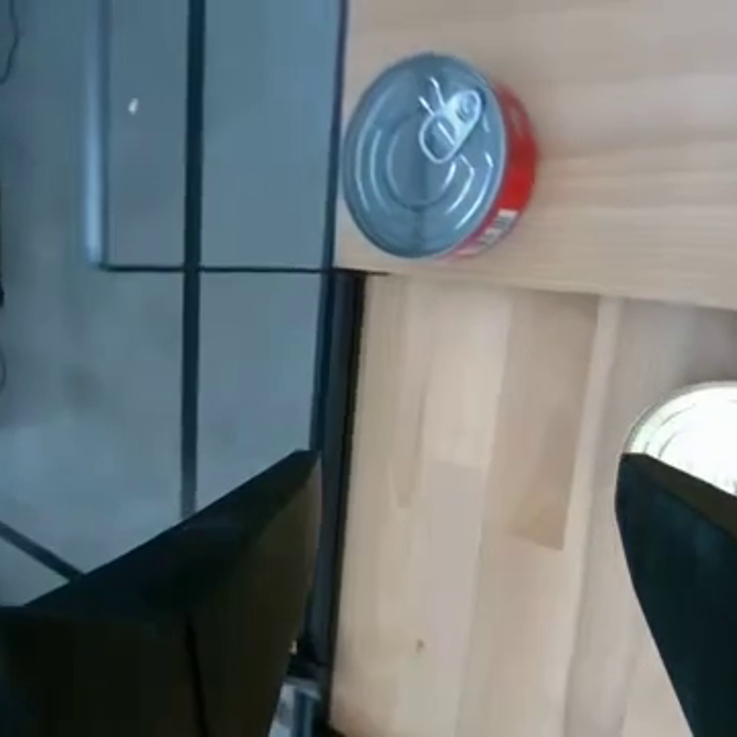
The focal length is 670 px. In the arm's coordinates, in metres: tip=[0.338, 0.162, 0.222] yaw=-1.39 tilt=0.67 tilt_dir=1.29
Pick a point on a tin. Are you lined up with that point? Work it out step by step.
Tin: at (735, 451)
Where the gripper would land, going straight down: (711, 395)
Gap right in the picture ≈ 0.009 m
Gap up in the picture ≈ -0.022 m
Picture right, in the arm's axes = (cos(yaw), sin(yaw)) = (cos(-1.39), sin(-1.39)) = (0.180, -0.984)
Picture up, in the arm's axes = (-sin(yaw), cos(yaw)) = (0.984, 0.180)
Move = gap right × picture right + gap up × picture up = 0.009 × (0.180, -0.984) + (-0.022) × (0.984, 0.180) = (-0.020, -0.013) m
Goal = tip + move = (0.338, 0.162) + (-0.020, -0.013) = (0.318, 0.149) m
Distance to move = √((-0.020)² + (-0.013)²) = 0.024 m
Lined up (within 0.02 m)? 0.024 ≥ 0.02, so no
